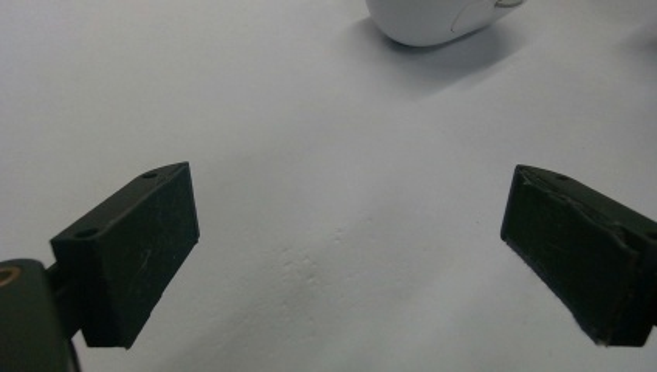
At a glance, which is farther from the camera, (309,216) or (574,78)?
(574,78)

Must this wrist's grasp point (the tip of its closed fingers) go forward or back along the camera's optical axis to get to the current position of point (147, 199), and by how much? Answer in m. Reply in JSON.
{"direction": "back", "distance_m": 0.037}

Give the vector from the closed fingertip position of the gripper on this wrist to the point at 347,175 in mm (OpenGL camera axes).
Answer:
(1, 8, -75)

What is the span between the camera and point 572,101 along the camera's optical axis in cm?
23.1

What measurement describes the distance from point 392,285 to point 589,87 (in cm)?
21.4

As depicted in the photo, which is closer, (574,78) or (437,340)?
(437,340)

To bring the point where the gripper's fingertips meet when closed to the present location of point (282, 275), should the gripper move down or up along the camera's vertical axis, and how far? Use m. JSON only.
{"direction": "down", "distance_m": 0.039}

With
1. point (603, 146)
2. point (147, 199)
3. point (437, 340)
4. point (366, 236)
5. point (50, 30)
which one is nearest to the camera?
point (147, 199)

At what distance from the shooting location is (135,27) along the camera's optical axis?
24.8 cm

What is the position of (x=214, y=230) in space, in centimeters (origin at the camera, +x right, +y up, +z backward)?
(-5.6, -2.1, -16.4)

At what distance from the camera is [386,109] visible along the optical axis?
8.52 inches

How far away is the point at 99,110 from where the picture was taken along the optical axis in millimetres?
201

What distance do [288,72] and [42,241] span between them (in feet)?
0.546

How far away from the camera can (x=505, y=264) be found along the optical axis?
0.163 metres

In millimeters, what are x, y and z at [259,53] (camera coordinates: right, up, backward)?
(-49, 95, -240)

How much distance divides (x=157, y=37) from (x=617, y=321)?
0.285 meters

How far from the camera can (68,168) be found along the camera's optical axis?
177 millimetres

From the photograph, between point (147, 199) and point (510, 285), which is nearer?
point (147, 199)

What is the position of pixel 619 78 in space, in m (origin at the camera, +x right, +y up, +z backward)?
(0.216, 0.080, -0.248)

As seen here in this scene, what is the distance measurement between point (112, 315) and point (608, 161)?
25.6 cm

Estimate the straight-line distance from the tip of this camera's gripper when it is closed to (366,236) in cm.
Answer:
6.1

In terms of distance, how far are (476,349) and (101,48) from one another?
28.9 cm

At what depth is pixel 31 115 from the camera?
7.67 inches

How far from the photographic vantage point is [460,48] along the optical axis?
25.5 centimetres

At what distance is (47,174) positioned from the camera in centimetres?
17.5

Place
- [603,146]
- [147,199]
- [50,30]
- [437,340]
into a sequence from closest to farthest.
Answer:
[147,199]
[437,340]
[603,146]
[50,30]
